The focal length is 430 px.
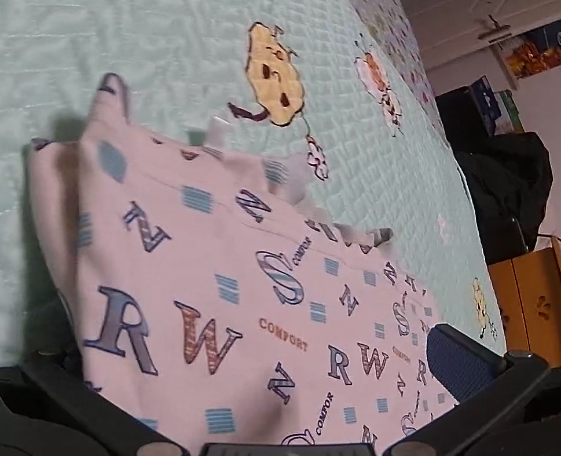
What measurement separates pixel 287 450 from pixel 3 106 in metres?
0.111

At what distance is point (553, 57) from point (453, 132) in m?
1.221

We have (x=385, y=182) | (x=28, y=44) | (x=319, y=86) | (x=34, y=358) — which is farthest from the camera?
(x=385, y=182)

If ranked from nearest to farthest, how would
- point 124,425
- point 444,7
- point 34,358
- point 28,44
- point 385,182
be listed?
1. point 124,425
2. point 34,358
3. point 28,44
4. point 385,182
5. point 444,7

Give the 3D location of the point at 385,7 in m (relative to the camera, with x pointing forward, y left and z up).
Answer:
(0.892, -0.242, 0.512)

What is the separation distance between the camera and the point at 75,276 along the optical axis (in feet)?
0.307

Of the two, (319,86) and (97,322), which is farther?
(319,86)

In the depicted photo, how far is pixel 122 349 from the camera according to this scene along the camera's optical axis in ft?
0.311

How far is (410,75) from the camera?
32.32 inches

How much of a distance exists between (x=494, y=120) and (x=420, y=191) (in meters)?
1.685

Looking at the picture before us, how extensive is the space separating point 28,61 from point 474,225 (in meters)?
0.884

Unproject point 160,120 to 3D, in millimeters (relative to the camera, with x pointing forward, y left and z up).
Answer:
(156, 46, 40)

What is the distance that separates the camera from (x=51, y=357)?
0.305 feet

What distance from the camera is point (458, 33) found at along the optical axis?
236.0 cm

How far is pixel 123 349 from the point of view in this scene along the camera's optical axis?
95 mm

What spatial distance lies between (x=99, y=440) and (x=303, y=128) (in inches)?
9.08

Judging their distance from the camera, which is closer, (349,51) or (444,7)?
(349,51)

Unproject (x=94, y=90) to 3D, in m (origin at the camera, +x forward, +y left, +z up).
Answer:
(0.131, 0.063, 0.046)

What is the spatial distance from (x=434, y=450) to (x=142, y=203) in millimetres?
99

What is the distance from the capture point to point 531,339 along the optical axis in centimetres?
123.1

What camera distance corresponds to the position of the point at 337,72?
37.0 cm

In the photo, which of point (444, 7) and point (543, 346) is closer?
point (543, 346)

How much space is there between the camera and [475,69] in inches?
90.24
